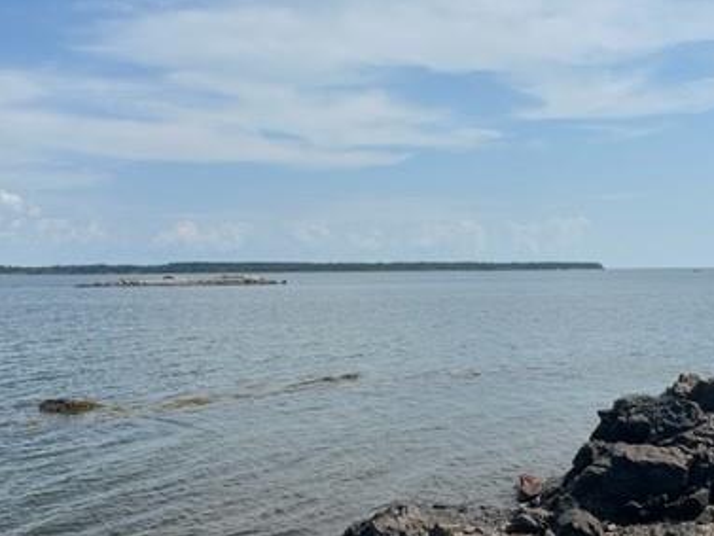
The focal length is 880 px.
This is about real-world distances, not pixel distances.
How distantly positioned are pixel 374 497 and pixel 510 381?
26.1 metres

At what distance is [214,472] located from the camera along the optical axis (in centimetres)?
2883

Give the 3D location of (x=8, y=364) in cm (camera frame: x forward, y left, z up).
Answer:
(5984, 2330, -652)

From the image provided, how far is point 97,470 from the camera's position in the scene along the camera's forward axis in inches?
1160

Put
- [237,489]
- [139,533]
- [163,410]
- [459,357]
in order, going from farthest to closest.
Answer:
[459,357], [163,410], [237,489], [139,533]

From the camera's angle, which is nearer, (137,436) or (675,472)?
(675,472)

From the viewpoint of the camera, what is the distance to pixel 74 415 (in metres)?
39.9

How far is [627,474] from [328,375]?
31376 millimetres

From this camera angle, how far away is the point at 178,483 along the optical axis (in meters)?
27.5

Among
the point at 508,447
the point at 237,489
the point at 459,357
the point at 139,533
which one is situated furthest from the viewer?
the point at 459,357

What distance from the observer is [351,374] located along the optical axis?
177 ft

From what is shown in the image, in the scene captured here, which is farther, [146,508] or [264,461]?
[264,461]

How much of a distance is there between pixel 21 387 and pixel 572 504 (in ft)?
117

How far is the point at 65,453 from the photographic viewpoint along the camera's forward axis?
105 feet

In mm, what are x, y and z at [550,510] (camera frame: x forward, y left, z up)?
(23143, -5148, -6469)

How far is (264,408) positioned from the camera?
1635 inches

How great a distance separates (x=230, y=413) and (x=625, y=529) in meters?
22.1

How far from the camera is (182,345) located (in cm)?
7355

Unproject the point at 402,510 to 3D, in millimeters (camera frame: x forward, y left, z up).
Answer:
(19640, -1025, -5457)

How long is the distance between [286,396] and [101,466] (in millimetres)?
15954

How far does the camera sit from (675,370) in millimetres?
55434

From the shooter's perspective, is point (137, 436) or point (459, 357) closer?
point (137, 436)

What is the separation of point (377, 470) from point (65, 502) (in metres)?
10.00
